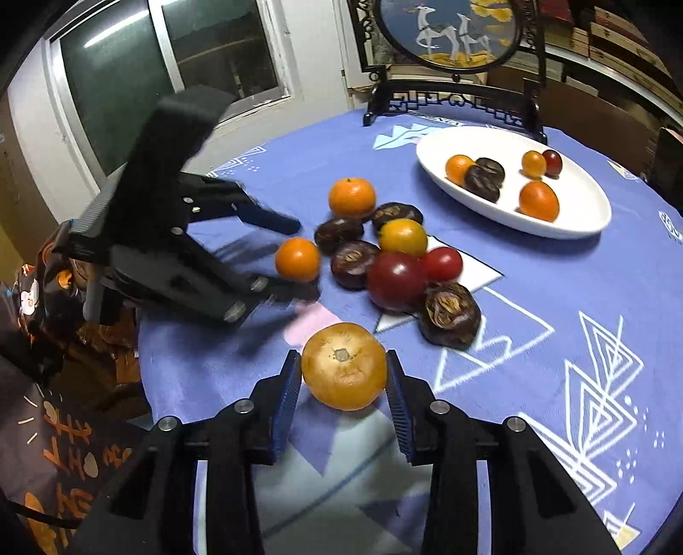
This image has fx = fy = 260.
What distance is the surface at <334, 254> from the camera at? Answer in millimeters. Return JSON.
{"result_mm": 199}

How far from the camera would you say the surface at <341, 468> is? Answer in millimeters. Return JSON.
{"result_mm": 116}

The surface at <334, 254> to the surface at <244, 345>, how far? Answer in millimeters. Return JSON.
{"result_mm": 95}

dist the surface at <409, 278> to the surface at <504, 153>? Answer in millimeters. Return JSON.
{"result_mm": 310}

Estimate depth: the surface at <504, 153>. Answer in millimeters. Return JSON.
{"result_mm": 295}

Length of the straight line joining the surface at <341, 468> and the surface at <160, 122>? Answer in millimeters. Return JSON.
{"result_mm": 182}

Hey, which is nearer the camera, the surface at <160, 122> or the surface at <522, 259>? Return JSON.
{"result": "surface at <160, 122>"}

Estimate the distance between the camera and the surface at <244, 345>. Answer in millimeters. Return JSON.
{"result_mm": 177}

